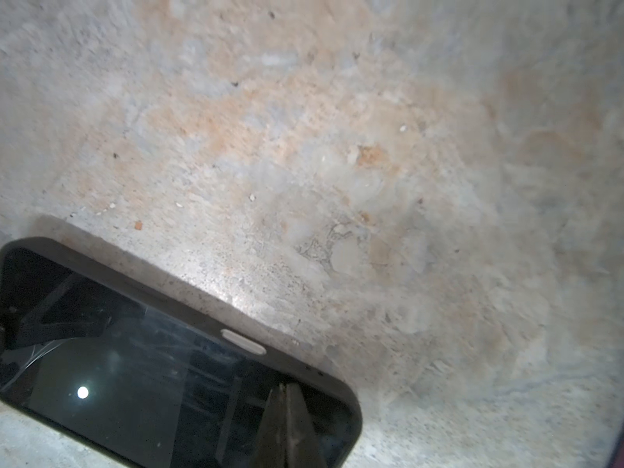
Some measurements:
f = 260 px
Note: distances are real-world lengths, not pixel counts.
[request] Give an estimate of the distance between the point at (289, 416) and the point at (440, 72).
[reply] 10 centimetres
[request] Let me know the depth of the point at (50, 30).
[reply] 9 centimetres
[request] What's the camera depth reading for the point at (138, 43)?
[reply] 9 centimetres
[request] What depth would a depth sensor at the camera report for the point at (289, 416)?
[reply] 7 centimetres
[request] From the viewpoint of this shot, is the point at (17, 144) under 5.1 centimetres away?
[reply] no
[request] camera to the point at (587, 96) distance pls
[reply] 9 centimetres
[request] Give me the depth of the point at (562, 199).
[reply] 9 centimetres
